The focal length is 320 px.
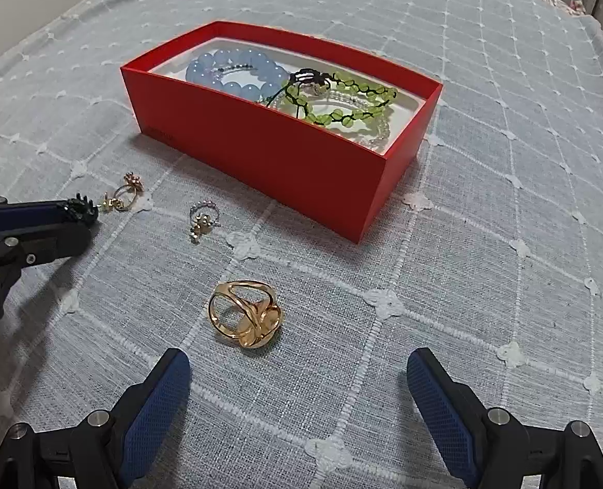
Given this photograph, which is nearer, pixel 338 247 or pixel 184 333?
pixel 184 333

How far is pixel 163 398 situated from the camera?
0.084 m

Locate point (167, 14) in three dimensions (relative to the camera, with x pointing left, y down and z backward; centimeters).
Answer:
(22.1, -38.9, -39.0)

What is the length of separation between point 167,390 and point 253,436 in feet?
0.124

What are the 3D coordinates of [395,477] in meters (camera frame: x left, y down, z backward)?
(-0.036, 0.088, -0.092)

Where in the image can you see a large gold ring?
(245, 313)

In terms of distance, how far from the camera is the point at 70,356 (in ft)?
0.366

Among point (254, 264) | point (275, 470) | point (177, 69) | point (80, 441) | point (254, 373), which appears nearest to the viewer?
point (80, 441)

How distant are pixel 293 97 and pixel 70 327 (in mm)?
162

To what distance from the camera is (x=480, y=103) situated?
261 millimetres

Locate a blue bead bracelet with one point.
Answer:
(233, 71)

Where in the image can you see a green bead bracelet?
(340, 99)

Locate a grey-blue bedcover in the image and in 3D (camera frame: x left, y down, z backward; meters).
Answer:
(516, 279), at (-0.120, 0.018, -0.147)

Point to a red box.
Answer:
[279, 160]

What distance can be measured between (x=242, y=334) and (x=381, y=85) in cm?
15.8

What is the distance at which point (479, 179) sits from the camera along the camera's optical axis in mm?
192

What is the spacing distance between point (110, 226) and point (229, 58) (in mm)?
135

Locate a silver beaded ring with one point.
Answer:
[202,221]

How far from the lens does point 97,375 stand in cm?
10.9

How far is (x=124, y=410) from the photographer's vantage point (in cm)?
6.9

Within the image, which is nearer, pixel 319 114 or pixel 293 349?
pixel 293 349

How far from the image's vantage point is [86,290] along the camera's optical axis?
0.132 metres

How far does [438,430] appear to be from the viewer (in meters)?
0.078
